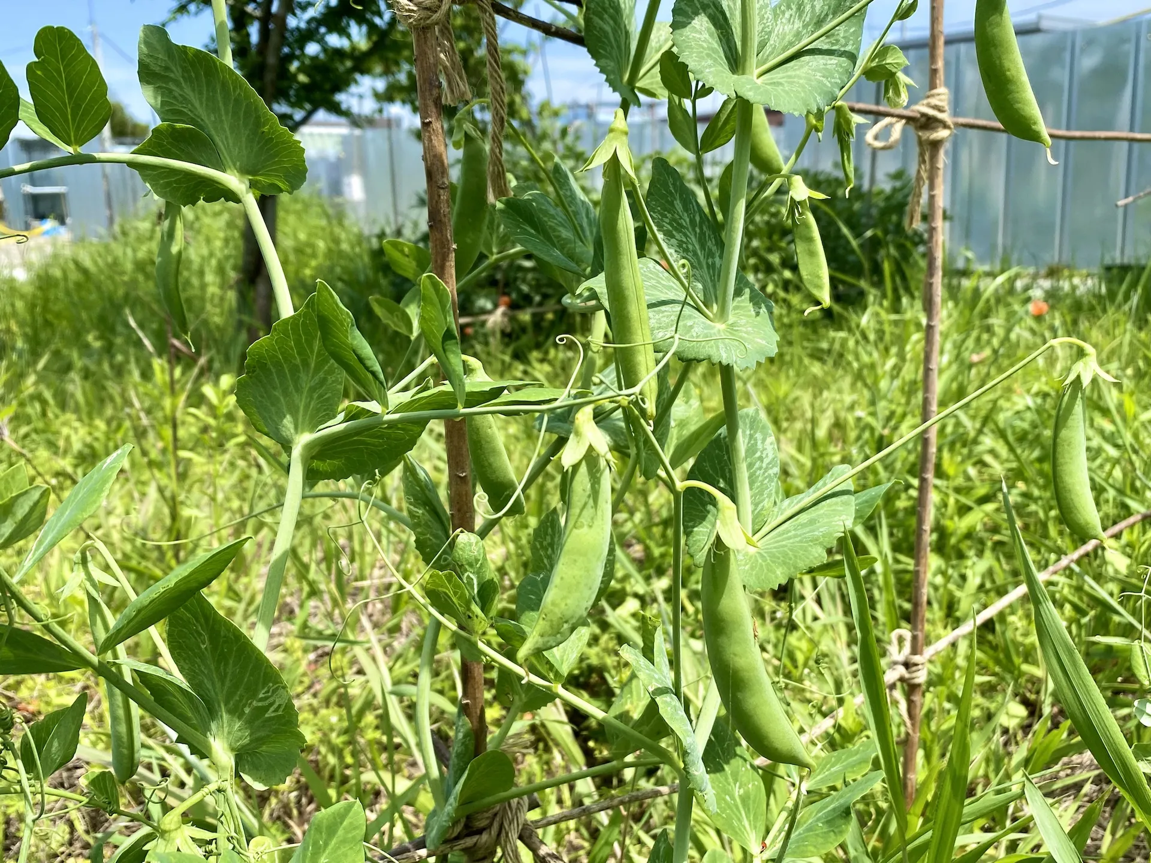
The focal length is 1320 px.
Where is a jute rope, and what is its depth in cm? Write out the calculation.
Location: (924, 136)
Endpoints: (907, 229), (929, 90)
Size in the image = √((929 − 907)² + (229 − 90)²) = 141 px
Actual size ≈ 6.3 cm
Depth = focal length × actual size / size in the image = 1320 × 6.3 / 141 = 59.0 cm
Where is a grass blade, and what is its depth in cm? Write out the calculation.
Location: (875, 688)
Endpoints: (845, 532), (905, 849)
Size in the image = √((905 − 845)² + (849 − 532)²) = 323 px
Actual size ≈ 11.2 cm
Depth = focal length × actual size / size in the image = 1320 × 11.2 / 323 = 45.8 cm
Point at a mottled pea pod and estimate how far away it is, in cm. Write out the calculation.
Location: (625, 290)
Endpoints: (625, 127), (650, 419)
Size in the image = √((650 − 625)² + (419 − 127)²) = 293 px
Actual size ≈ 9.2 cm
Depth = focal length × actual size / size in the image = 1320 × 9.2 / 293 = 41.4 cm
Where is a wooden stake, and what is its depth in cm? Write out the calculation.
Location: (446, 275)
Endpoints: (424, 28), (475, 753)
Size in the image = √((475 − 424)² + (753 − 28)²) = 727 px
Actual size ≈ 25.4 cm
Depth = focal length × actual size / size in the image = 1320 × 25.4 / 727 = 46.1 cm
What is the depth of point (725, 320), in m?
0.440
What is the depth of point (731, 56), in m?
0.432
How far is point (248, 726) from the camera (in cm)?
41.6
